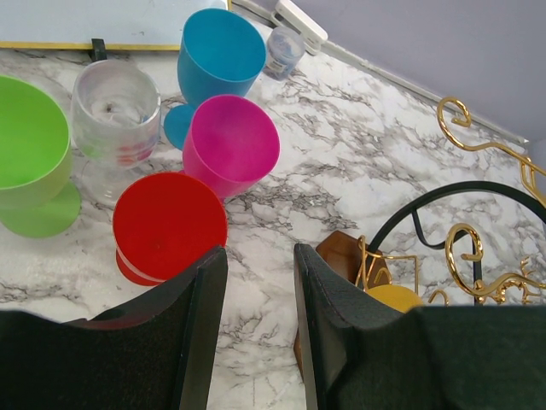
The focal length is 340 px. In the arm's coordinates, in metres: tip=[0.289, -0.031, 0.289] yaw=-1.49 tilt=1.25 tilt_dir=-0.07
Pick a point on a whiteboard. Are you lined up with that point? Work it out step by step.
Whiteboard: at (130, 25)
Spot straight below the gripper: (165, 299)
Error right in the picture ≈ -0.085 m
Error up in the picture ≈ 0.325 m
Picture right, in the arm's axes = (cos(yaw), sin(yaw)) = (cos(-1.49), sin(-1.49)) = (0.081, -0.997)
Picture up, in the arm's axes = (-sin(yaw), cos(yaw)) = (0.997, 0.081)
Move = error right × picture right + error up × picture up = -0.085 × (0.081, -0.997) + 0.325 × (0.997, 0.081) = (0.317, 0.111) m
Goal = tip + move = (0.289, -0.031) + (0.317, 0.111) = (0.606, 0.080) m
Length of the move = √(0.317² + 0.111²) = 0.336 m
Lined up (within 0.02 m)? 0.336 ≥ 0.02, so no
